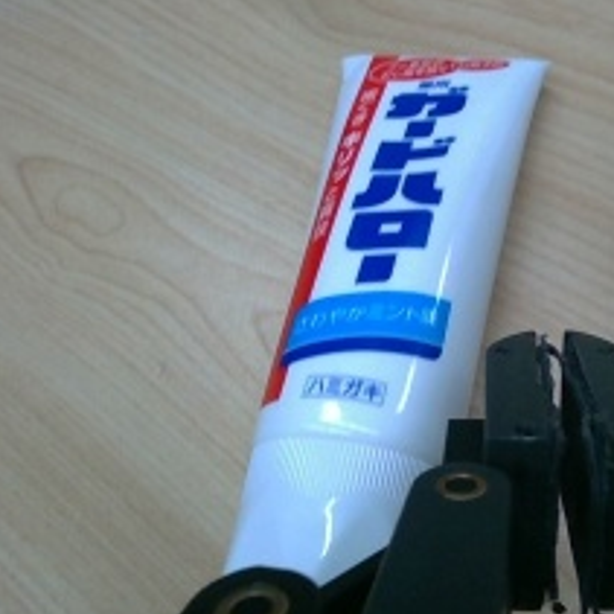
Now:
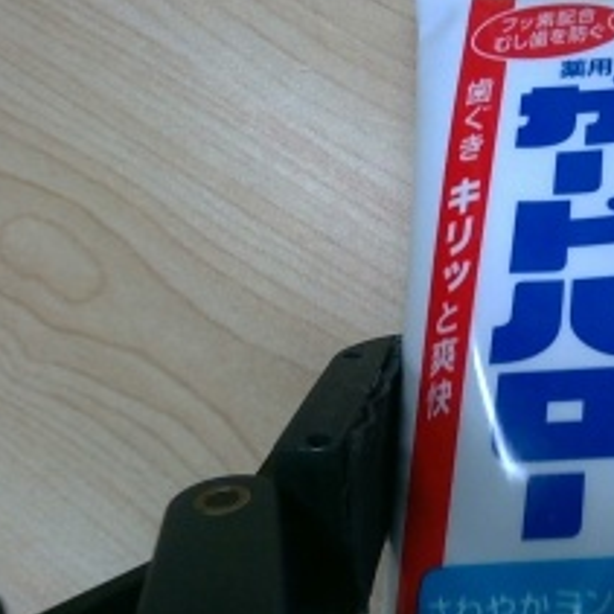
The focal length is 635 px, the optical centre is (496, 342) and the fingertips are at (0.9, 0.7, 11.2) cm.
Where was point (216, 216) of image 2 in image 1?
[205, 186]
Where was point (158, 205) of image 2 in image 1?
[168, 181]
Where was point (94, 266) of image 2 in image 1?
[118, 214]
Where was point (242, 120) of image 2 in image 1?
[230, 133]
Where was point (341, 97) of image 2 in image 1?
[292, 120]
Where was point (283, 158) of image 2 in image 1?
[253, 154]
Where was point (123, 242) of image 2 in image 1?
[140, 202]
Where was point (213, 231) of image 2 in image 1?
[202, 194]
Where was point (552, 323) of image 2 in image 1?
[392, 190]
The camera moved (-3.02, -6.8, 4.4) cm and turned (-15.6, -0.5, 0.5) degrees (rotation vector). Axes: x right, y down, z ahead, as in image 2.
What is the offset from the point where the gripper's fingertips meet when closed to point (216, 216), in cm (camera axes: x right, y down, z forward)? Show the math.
In image 1: (205, 186)
Lens distortion: small
With the camera's turn undone = (205, 186) rotated by (15.6, 0.5, -0.5) degrees = (177, -12)
Disparity in y = -12 - 216 = -228 px
Pixels from centre = -12 - 342 = -354 px
Depth = (focal length × move down - pixels from centre × move ahead) / disparity = (635 × (-6.8) - (-354) × 4.4) / (-228) = (-4318 - (-1557.6)) / (-228) = -2760.4 / (-228) = 12.1 cm
Right of the camera = (x - centre x) × depth / focal length = (216 - 496) × 12.1 / 635 = -5.3 cm
Down from the camera = (y - centre y) × depth / focal length = (216 - 342) × 12.1 / 635 = -2.4 cm
From the fingertips = (right, down, depth) - fingertips = (-5.3, -2.4, 12.1) - (0.9, 0.7, 11.2) = (-6.2, -3.1, 0.9) cm
Between the fingers? no
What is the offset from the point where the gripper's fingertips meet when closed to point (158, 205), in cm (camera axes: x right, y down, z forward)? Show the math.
In image 1: (168, 181)
Lens distortion: small
With the camera's turn undone = (168, 181) rotated by (15.6, 0.5, -0.5) degrees = (135, -17)
Disparity in y = -17 - 205 = -222 px
Pixels from centre = -17 - 342 = -359 px
Depth = (focal length × move down - pixels from centre × move ahead) / disparity = (635 × (-6.8) - (-359) × 4.4) / (-222) = (-4318 - (-1579.6)) / (-222) = -2738.4 / (-222) = 12.3 cm
Right of the camera = (x - centre x) × depth / focal length = (158 - 496) × 12.3 / 635 = -6.5 cm
Down from the camera = (y - centre y) × depth / focal length = (205 - 342) × 12.3 / 635 = -2.7 cm
From the fingertips = (right, down, depth) - fingertips = (-6.5, -2.7, 12.3) - (0.9, 0.7, 11.2) = (-7.4, -3.4, 1.1) cm
Between the fingers? no
